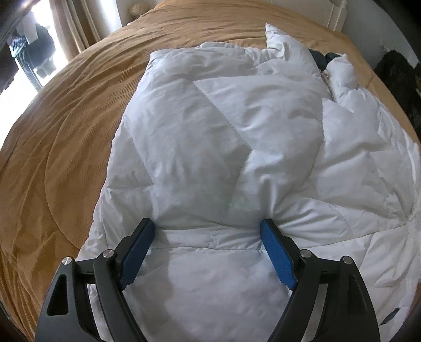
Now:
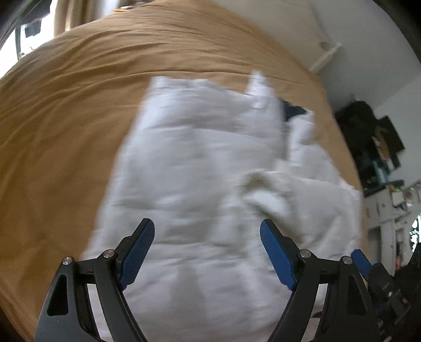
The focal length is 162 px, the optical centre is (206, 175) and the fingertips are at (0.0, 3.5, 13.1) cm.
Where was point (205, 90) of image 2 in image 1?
[210, 48]
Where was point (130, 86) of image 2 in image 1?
[133, 76]
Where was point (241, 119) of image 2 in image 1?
[260, 67]
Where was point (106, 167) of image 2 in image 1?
[107, 152]
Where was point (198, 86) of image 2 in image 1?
[202, 47]
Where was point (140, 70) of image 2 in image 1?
[143, 60]
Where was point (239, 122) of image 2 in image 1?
[258, 70]
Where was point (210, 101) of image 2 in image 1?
[217, 55]
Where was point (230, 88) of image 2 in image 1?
[245, 46]
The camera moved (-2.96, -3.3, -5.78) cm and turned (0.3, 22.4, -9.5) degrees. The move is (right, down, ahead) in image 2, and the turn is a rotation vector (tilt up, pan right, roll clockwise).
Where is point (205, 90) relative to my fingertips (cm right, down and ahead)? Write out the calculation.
Match in image 1: (210, 48)
Lens distortion: too large to triangulate
Depth by eye: about 23.0 cm
Right of the camera: about -0.2 cm
Down from the camera: about -13.4 cm
Offset = (right, down, depth) - fingertips = (-0.2, -13.4, 23.0) - (0.0, 3.5, 13.1) = (-0.2, -16.9, 9.9) cm
Between the fingers? no
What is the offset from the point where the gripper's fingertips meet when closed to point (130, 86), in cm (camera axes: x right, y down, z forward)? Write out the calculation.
Match in image 1: (133, 76)
Lens distortion: significant, but it mostly cancels in the depth
Corrected for the turn = (133, 76) rotated by (-0.3, -22.4, 9.5) degrees = (62, 28)
Disparity in x = 62 - 130 = -68 px
Pixels from centre = 62 - 206 = -144 px
Depth = (focal length * move right - pixels from centre * move ahead) / disparity = (162 * (-2.96) - (-144) * (-5.78)) / (-68) = (-479.52 - 832.32) / (-68) = -1311.84 / (-68) = 19.3 cm
Right of the camera: about -11.2 cm
Down from the camera: about -13.1 cm
Offset = (right, down, depth) - fingertips = (-11.2, -13.1, 19.3) - (0.0, 3.5, 13.1) = (-11.2, -16.6, 6.2) cm
Between the fingers? no
